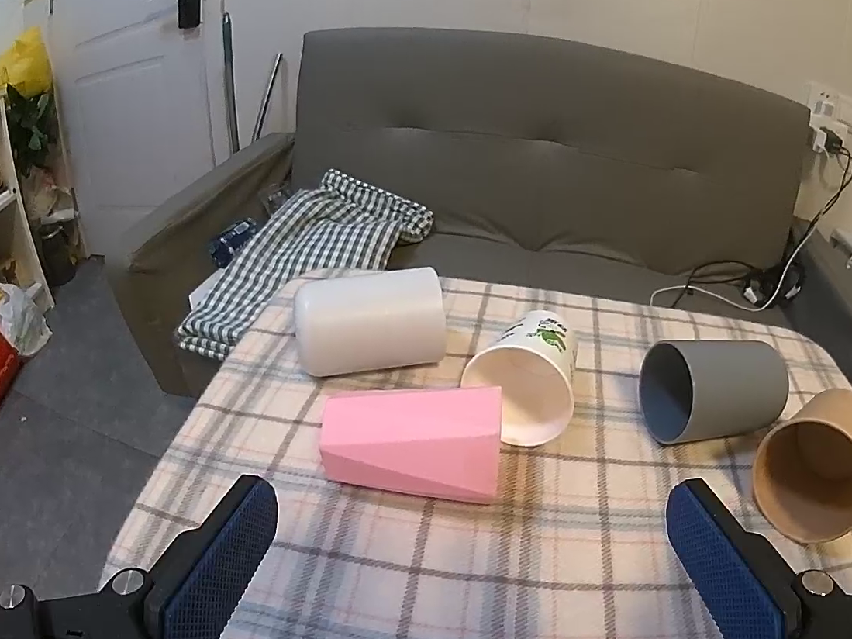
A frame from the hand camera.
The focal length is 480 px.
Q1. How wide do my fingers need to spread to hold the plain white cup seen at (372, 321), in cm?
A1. 6.9 cm.

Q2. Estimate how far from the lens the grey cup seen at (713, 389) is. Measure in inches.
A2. 10.8 in.

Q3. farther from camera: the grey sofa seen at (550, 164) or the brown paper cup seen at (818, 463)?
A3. The grey sofa.

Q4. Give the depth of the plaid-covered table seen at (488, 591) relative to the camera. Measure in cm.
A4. 22.0 cm.

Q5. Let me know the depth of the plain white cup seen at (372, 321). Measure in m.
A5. 0.308 m.

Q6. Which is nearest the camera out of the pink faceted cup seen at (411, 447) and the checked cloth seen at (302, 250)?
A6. The pink faceted cup.

